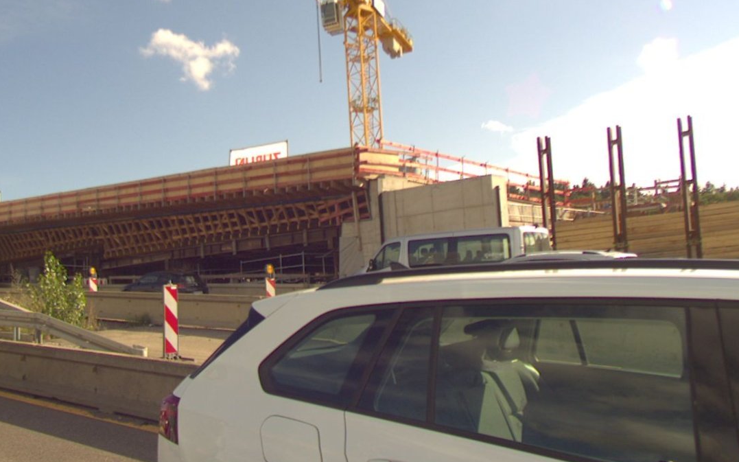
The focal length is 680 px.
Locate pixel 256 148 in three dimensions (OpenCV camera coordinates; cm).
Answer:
(-508, -361, 3061)

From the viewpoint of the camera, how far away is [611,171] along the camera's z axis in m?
23.3

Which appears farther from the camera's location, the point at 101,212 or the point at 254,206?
the point at 101,212

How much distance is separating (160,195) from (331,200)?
375 inches

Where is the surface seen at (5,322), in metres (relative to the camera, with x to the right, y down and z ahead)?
(-7.06, 1.72, 12.40)

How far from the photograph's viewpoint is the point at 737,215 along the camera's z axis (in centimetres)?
2161

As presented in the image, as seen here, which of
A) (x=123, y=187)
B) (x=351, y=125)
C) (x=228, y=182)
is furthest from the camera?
(x=351, y=125)

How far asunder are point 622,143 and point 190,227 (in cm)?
2121

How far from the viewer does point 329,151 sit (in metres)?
28.0

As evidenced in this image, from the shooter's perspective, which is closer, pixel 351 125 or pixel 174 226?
pixel 174 226

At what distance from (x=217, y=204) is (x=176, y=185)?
2.53 meters

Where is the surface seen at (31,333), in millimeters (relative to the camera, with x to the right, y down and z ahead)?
(-7092, 2090, 13470)

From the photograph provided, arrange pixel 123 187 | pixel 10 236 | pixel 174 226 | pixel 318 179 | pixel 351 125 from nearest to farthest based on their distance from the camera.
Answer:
pixel 318 179, pixel 123 187, pixel 174 226, pixel 10 236, pixel 351 125

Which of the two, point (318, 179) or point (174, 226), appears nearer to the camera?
point (318, 179)

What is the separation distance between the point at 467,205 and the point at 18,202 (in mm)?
28873

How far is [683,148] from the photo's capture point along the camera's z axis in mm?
22624

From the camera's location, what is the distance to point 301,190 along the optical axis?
29.4 metres

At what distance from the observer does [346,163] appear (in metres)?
28.1

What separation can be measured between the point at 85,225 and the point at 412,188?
20737 mm

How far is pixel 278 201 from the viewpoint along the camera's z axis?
104 feet

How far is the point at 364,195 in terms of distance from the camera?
93.9 feet

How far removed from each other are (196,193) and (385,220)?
9.94 m

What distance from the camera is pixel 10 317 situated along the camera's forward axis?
40.3ft
